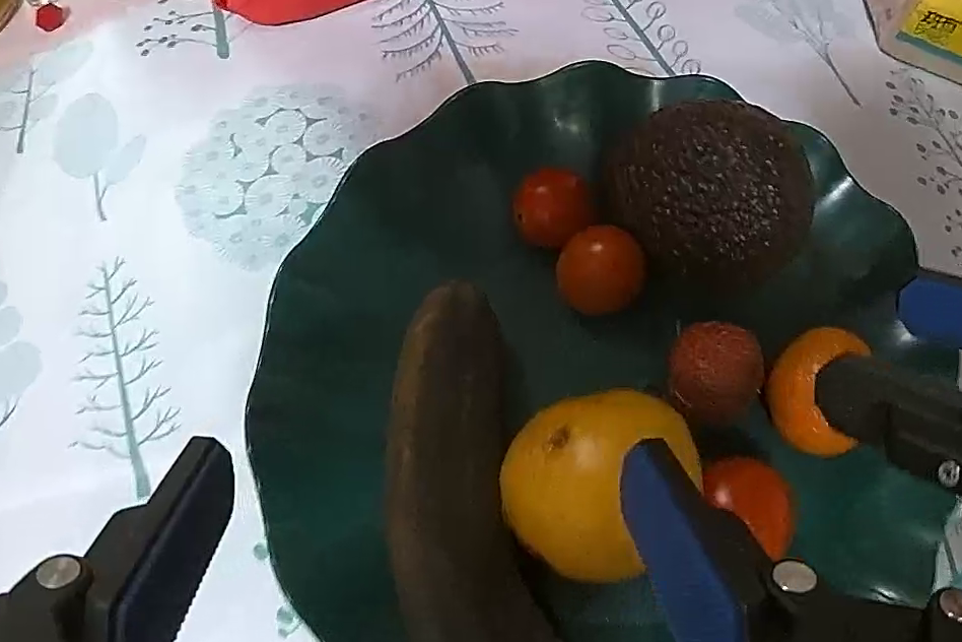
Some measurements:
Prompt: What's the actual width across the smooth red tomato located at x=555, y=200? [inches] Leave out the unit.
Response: 1.0

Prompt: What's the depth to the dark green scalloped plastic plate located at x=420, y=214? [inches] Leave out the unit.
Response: 8.2

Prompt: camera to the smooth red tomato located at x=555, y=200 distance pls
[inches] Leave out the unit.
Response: 7.6

